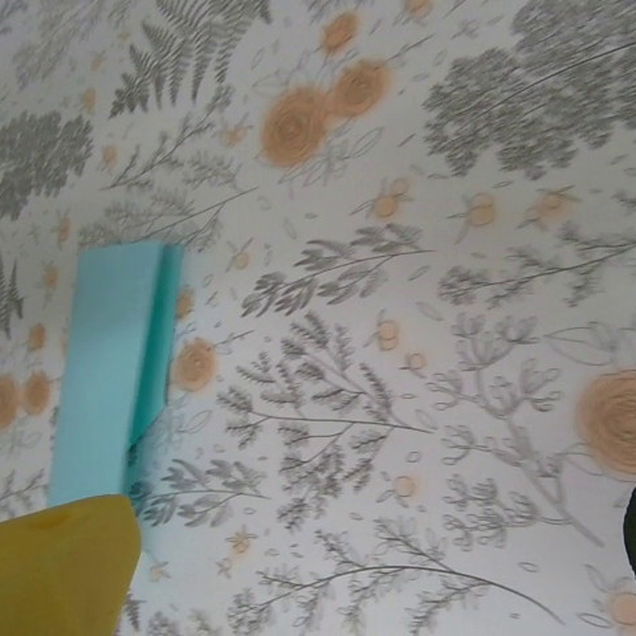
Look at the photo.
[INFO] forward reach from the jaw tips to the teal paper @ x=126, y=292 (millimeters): 215
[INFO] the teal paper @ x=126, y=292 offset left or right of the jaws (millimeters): left: 149
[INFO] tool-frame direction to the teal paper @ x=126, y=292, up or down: down
